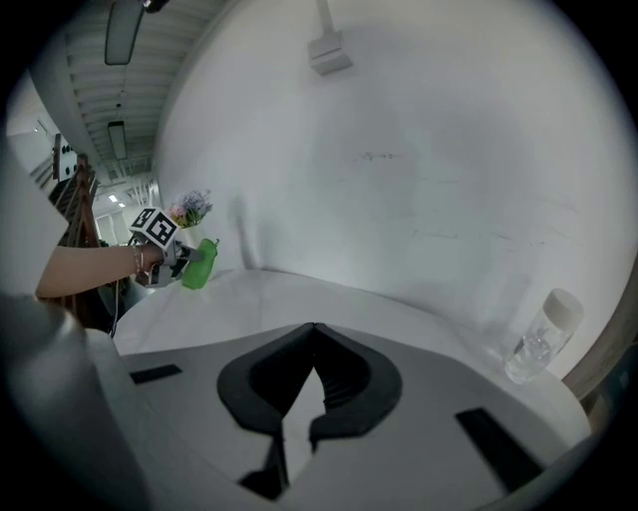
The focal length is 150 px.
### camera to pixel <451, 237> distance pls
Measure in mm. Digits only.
232

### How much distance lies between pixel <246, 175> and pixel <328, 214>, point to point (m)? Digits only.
0.339

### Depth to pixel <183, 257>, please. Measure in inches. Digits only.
11.5

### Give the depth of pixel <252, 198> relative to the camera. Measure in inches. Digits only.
19.0

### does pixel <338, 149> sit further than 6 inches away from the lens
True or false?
True.

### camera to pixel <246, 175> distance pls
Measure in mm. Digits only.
464

